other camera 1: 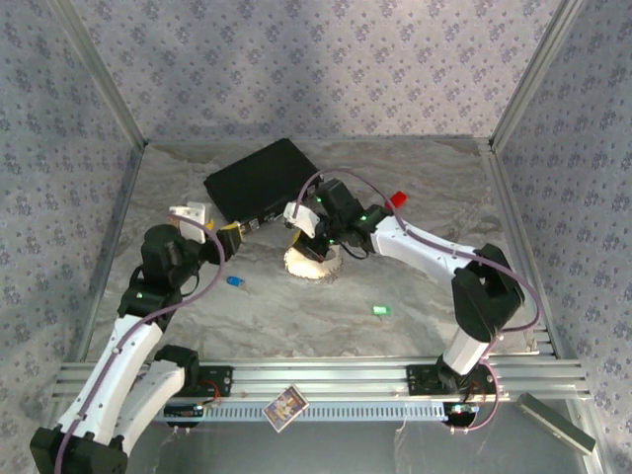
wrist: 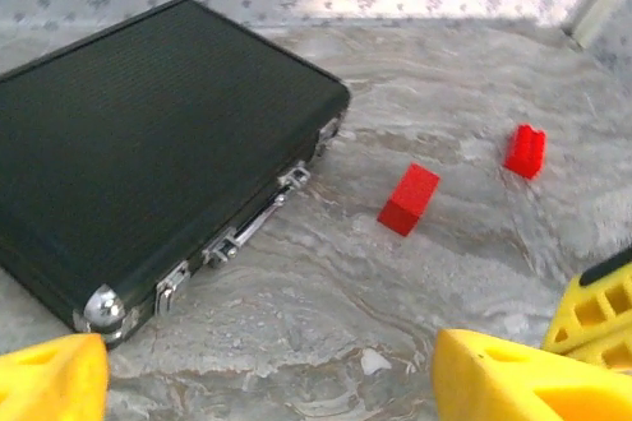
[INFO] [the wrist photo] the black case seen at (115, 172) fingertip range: 25.6 cm.
